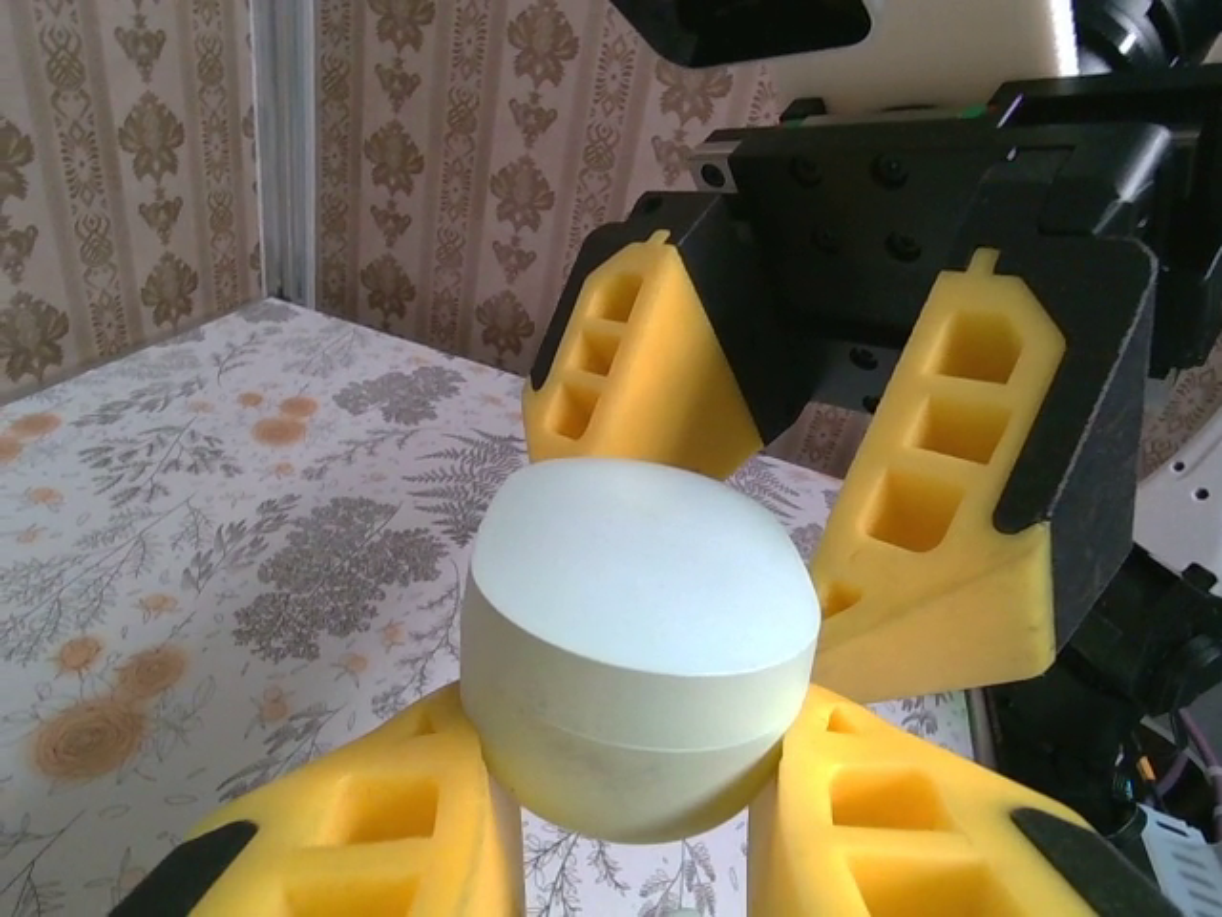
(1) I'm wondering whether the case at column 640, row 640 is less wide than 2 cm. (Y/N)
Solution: N
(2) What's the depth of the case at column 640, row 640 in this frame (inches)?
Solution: 2.6 in
